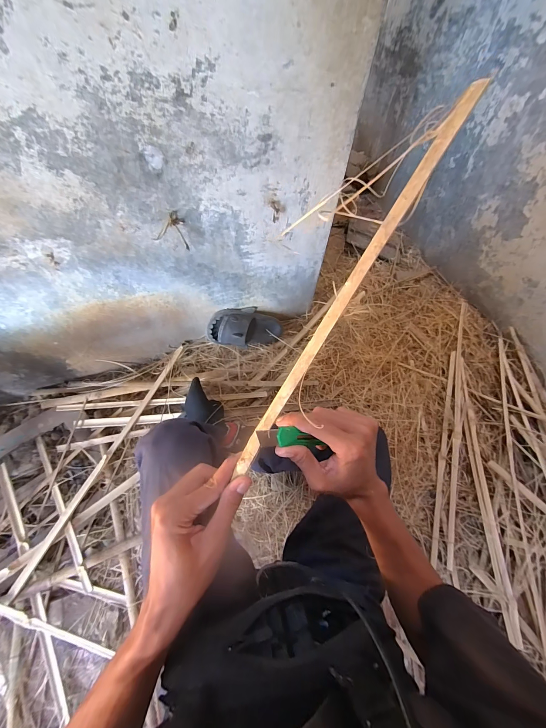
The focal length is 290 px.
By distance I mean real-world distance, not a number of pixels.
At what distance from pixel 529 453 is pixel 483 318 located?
0.530 m

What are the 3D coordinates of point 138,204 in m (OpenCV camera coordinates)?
(-0.288, -0.340, 0.611)

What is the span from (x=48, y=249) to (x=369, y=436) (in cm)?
75.7

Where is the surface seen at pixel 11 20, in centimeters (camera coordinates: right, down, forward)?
(-33.7, -44.3, 36.9)

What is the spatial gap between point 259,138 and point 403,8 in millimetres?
1288

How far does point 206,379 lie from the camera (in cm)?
101.5

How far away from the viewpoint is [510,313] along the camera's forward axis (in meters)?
1.052

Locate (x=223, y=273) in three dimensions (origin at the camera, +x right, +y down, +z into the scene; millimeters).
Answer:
(-147, -271, 853)

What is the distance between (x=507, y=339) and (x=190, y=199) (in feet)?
3.939

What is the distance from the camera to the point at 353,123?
2.011 ft

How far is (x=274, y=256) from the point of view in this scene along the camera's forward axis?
2.820ft

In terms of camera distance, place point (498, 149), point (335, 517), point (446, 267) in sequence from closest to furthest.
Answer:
point (335, 517) → point (498, 149) → point (446, 267)

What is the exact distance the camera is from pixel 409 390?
0.993m

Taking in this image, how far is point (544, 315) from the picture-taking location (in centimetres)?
95.4

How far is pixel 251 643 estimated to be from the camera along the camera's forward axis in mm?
306

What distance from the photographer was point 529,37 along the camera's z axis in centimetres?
84.1

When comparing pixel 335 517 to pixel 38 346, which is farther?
pixel 38 346

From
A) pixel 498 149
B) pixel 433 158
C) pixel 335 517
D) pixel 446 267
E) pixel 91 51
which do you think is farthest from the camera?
pixel 446 267

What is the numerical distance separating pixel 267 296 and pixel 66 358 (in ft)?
2.311

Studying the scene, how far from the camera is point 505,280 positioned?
1048 millimetres

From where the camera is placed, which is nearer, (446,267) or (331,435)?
(331,435)

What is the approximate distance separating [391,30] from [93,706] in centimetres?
215.2
